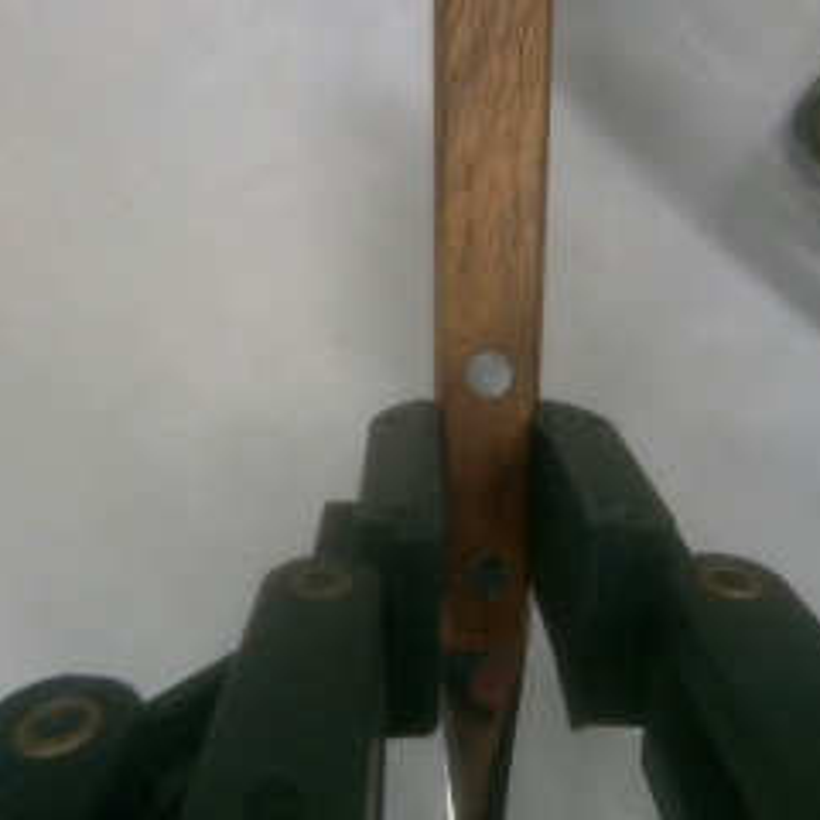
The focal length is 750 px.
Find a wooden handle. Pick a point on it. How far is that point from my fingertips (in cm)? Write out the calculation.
Where the fingertips would meet: pixel (477, 453), depth ≈ 11.2 cm
Wooden handle: pixel (483, 175), depth ≈ 8.2 cm
Forward = object depth - fingertip depth = 8.2 - 11.2 = -3.0 cm
Right of the fingertips ≈ -0.2 cm
Down from the fingertips ≈ -3.2 cm
Straight-line distance = √(forward² + right² + down²) = √((-3.0)² + (-0.2)² + (-3.2)²) = 4.4 cm
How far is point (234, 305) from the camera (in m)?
0.144
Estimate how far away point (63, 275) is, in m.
0.147
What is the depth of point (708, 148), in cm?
14.3
